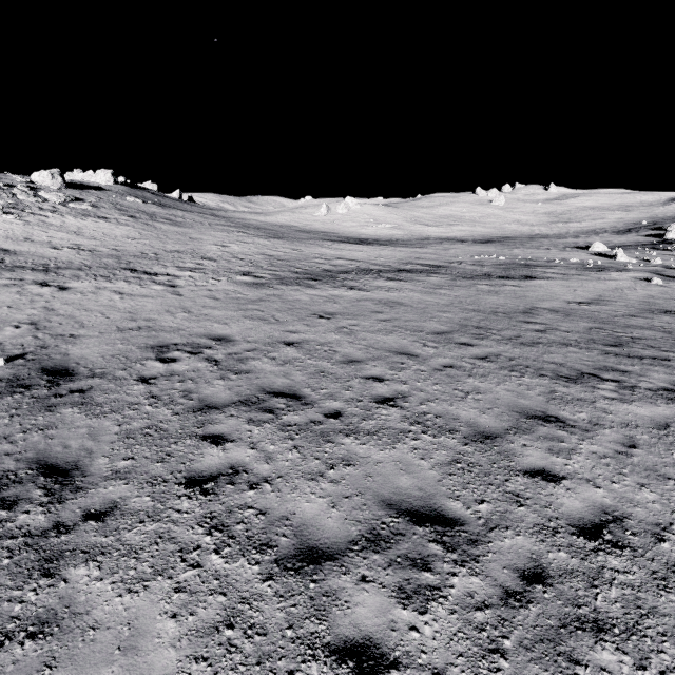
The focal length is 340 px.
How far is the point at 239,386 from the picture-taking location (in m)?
8.16

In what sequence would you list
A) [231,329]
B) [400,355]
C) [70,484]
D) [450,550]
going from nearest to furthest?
[450,550]
[70,484]
[400,355]
[231,329]

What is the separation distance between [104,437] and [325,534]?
4.57m

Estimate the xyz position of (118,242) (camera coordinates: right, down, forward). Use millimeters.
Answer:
(-17477, -7623, 26953)

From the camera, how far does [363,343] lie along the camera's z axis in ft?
35.9

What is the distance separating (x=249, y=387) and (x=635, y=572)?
23.8ft

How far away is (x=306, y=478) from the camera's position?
18.1ft

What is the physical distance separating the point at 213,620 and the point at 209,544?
92cm

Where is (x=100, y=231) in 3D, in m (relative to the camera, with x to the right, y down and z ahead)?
(-20.81, -9.31, 29.66)

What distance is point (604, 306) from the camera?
16.0 m

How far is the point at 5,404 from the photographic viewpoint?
7148 millimetres

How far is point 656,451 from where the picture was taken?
637 centimetres

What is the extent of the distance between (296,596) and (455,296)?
1534 centimetres

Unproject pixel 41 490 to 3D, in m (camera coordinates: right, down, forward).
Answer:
(-4.46, 2.32, 5.09)

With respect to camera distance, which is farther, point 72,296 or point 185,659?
point 72,296

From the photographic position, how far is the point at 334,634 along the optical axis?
3518mm

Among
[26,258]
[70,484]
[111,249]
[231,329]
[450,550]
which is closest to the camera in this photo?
[450,550]

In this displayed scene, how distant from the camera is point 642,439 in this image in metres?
6.71

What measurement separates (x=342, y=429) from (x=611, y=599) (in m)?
4.33

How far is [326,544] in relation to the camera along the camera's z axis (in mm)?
4441

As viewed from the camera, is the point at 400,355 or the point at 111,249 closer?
the point at 400,355

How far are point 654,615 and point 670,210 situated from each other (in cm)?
11057

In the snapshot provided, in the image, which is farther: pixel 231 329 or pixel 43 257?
pixel 43 257
